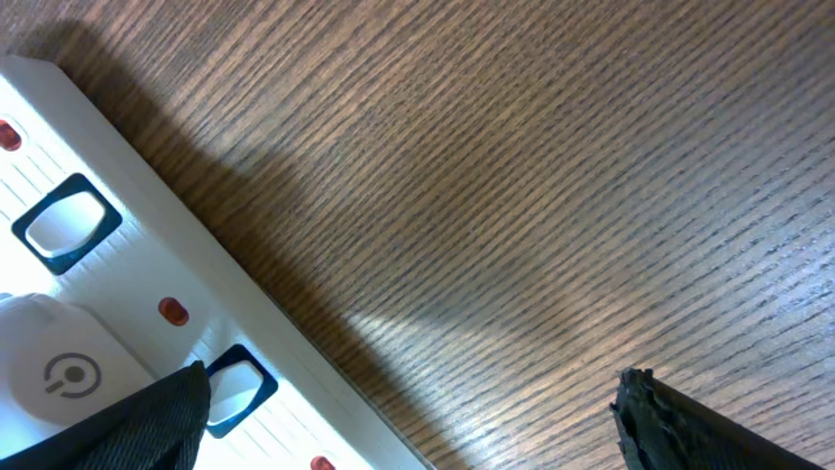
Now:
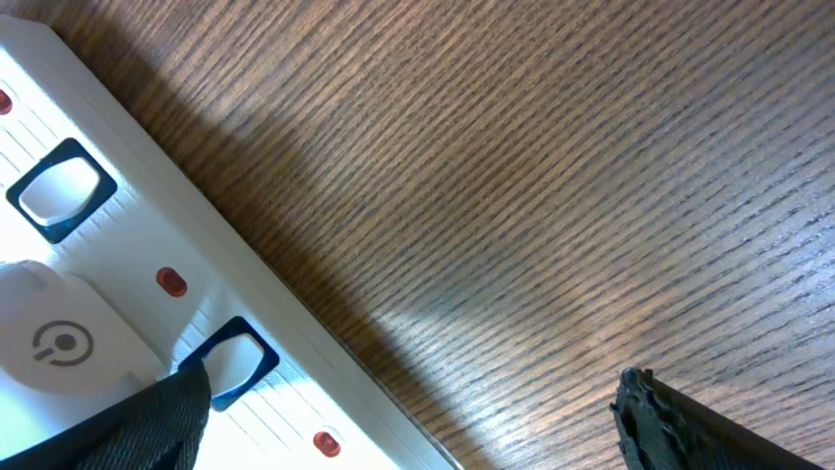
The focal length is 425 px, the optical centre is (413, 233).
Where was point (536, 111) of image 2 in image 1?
[521, 150]
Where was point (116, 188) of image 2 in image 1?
[121, 221]
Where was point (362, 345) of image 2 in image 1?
[356, 369]
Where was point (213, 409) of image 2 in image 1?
[211, 432]
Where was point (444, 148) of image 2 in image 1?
[436, 182]
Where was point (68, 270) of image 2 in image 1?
[71, 301]
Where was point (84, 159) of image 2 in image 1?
[90, 193]
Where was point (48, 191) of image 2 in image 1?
[54, 224]
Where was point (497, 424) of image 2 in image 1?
[488, 445]
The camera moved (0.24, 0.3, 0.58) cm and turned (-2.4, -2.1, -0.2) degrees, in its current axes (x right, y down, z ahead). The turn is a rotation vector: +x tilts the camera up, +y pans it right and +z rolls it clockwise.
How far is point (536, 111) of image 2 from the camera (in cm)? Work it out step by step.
Match in image 1: (521, 150)
Lens distortion: small
With the camera's turn undone = (521, 150) rotated by (2.4, 2.1, 0.2) degrees = (539, 131)
Parallax in y = 131 − 111 = 20 px
Pixels from centre = 131 − 233 = -102 px
Depth = (focal length × move down − pixels from centre × move ahead) / parallax = (425 × 0.3 − (-102) × 0.58) / 20 = (127.5 − (-59.16)) / 20 = 186.66 / 20 = 9.3 cm
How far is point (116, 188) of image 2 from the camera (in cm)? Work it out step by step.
Match in image 1: (121, 221)
Lens distortion: small
With the camera's turn undone = (121, 221) rotated by (2.4, 2.1, 0.2) degrees = (143, 203)
Parallax in x = 143 − 116 = 27 px
Pixels from centre = 143 − 413 = -270 px
Depth = (focal length × move right − pixels from centre × move ahead) / parallax = (425 × 0.24 − (-270) × 0.58) / 27 = (102 − (-156.6)) / 27 = 258.6 / 27 = 9.6 cm
